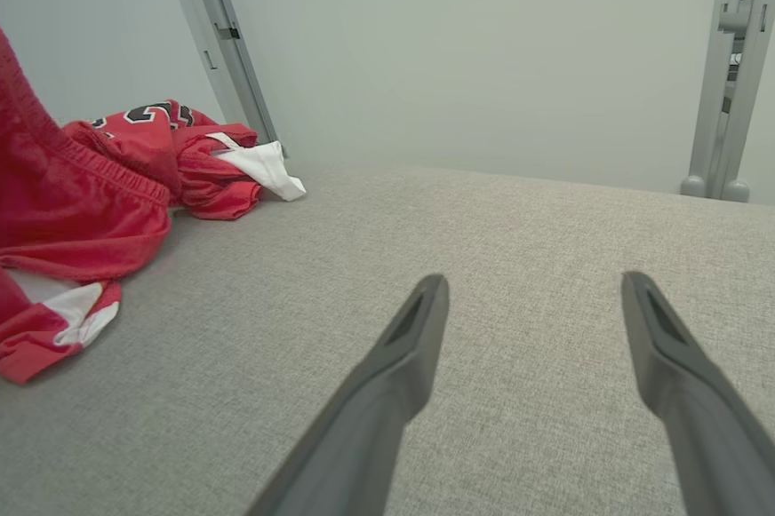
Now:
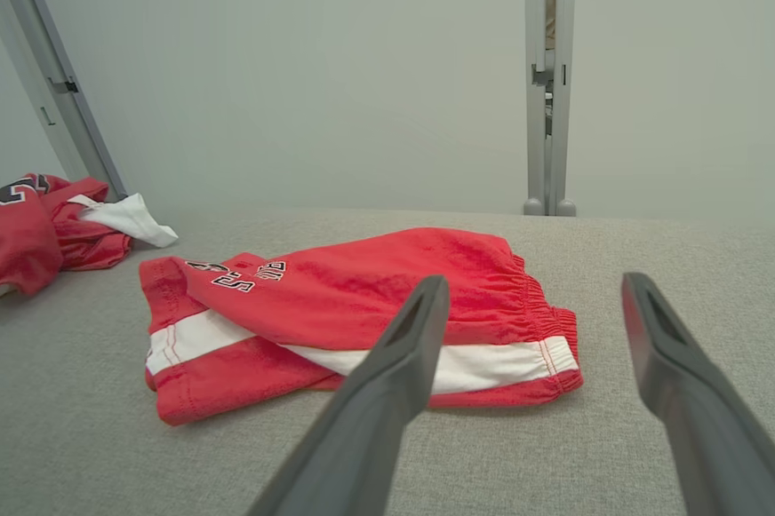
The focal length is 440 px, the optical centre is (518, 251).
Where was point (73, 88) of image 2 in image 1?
[235, 34]
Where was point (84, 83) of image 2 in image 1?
[245, 30]
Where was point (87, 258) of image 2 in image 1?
[212, 202]
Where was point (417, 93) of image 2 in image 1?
[571, 43]
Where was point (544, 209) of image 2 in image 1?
[706, 189]
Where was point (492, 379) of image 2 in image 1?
hidden
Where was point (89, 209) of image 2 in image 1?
[226, 148]
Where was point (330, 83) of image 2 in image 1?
[475, 31]
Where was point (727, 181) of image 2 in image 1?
out of view
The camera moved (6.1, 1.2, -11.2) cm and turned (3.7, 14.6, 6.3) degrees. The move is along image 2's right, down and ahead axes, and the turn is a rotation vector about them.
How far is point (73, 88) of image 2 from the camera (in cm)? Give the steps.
Same point in image 1: (235, 34)
Lens distortion: too large to triangulate
Depth by eye ≈ 88.9 cm
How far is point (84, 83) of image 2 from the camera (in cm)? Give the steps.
Same point in image 1: (245, 30)
Lens distortion: too large to triangulate
Depth by eye ≈ 89.6 cm
